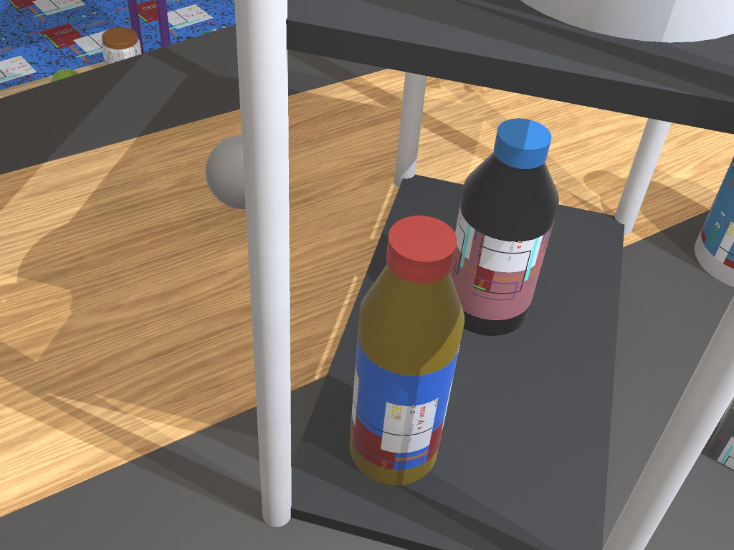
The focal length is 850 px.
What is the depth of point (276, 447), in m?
0.399
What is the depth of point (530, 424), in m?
0.496
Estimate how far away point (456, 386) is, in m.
0.513
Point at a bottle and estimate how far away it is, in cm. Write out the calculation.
Location: (406, 354)
Edge pixels: (357, 340), (456, 359)
Size in pixels = sqrt((456 - 357)^2 + (359 - 340)^2) = 101 px
Physical size ≈ 4.8 cm
Depth = focal length * physical size / size in pixels = 850 * 4.8 / 101 = 40.4 cm
